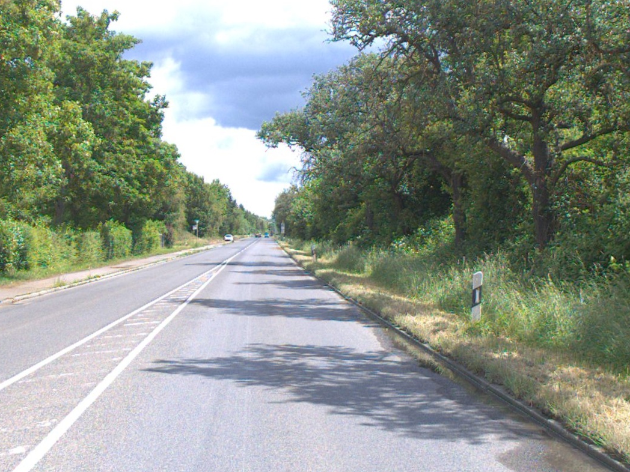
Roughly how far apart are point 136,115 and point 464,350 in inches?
2144

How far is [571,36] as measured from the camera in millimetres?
17864

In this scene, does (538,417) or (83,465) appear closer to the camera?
(83,465)

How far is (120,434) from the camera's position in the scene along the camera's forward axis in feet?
24.7

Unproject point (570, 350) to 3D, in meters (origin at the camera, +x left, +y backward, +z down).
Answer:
(-3.42, -13.20, 1.47)

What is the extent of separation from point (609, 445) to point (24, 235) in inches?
1456

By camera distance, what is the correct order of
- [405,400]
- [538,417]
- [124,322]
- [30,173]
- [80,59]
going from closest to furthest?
[538,417], [405,400], [124,322], [30,173], [80,59]

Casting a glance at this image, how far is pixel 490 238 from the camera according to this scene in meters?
28.1

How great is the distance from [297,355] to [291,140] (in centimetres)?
4202

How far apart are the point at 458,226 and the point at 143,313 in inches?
647

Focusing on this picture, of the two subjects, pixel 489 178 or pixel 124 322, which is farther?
pixel 489 178

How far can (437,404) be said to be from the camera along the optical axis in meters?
9.23

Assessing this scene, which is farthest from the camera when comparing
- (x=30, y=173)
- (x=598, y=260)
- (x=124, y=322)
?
(x=30, y=173)

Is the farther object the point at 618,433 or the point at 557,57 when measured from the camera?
the point at 557,57

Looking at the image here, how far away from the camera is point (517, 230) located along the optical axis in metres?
27.4

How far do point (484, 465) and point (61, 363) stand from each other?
21.6 feet

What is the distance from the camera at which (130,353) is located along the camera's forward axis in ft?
41.8

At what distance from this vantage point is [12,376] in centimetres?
1078

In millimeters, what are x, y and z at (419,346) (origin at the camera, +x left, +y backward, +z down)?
(-1599, -14924, 1612)

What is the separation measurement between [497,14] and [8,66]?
53.3 feet

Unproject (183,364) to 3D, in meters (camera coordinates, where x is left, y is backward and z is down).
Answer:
(1.62, -11.81, 1.49)

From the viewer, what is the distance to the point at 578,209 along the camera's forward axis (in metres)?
23.5

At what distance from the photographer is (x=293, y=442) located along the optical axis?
7.40m
